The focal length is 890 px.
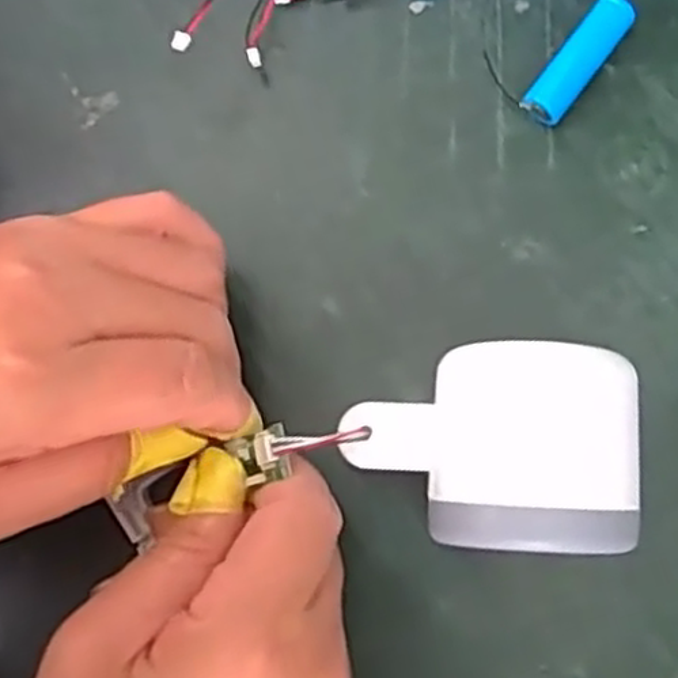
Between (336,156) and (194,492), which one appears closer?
(194,492)

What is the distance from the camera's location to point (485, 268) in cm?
30.0

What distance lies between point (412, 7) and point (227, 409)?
0.163 m

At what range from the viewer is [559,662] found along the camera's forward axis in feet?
0.916

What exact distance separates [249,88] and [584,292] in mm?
136

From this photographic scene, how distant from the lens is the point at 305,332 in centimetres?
30.5

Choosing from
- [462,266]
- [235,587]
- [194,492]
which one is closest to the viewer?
[235,587]

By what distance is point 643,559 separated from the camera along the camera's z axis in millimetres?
279

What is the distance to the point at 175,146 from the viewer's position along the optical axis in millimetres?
318

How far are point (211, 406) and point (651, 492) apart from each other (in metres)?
0.141

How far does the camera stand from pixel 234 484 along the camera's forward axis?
10.23 inches

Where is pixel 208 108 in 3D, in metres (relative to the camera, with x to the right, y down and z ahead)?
(-0.045, -0.081, 0.314)

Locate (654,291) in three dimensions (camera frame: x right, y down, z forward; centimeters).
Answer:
(10.6, -1.6, 29.1)

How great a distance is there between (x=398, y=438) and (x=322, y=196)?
3.73 inches

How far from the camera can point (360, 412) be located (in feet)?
0.860

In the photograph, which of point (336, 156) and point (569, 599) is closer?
point (569, 599)

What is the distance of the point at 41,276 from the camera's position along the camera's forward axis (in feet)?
0.733

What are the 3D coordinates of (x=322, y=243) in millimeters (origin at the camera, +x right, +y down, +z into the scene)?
(-5, -33, 308)

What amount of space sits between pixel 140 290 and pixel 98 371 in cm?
2.7

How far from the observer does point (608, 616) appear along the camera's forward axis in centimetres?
27.8

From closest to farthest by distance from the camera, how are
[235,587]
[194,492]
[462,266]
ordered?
[235,587] → [194,492] → [462,266]

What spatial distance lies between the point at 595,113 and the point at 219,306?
0.148m

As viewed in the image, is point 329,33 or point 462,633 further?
point 329,33
